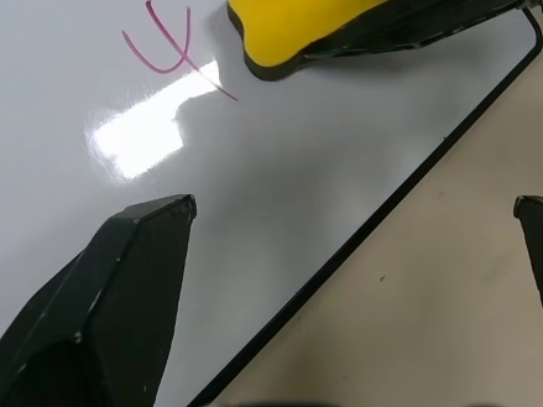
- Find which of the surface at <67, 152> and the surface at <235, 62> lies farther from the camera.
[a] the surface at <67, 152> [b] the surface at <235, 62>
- b
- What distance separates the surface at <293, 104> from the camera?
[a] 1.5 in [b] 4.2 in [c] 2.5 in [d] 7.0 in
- d
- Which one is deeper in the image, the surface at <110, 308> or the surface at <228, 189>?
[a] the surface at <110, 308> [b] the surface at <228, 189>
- b
